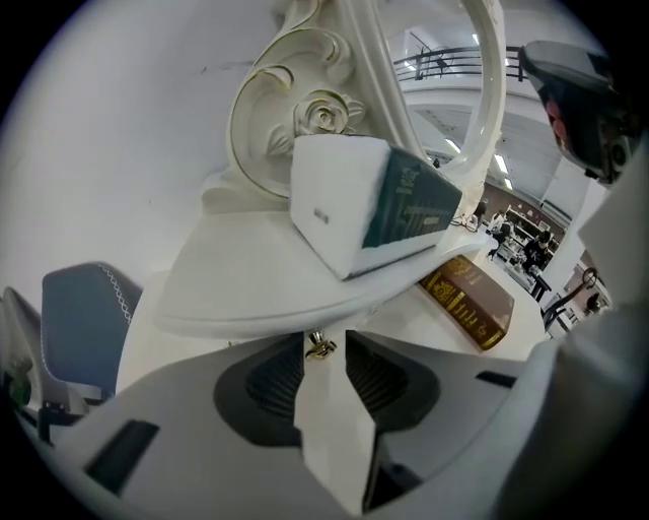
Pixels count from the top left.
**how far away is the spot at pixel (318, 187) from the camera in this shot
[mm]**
92 mm

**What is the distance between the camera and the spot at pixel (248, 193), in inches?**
5.9 in

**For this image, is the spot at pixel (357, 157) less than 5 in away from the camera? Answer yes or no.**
yes

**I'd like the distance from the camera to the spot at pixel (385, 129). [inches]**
5.7 in

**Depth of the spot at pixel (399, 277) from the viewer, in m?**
0.110 m

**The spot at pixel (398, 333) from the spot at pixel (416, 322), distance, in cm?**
3.9 cm

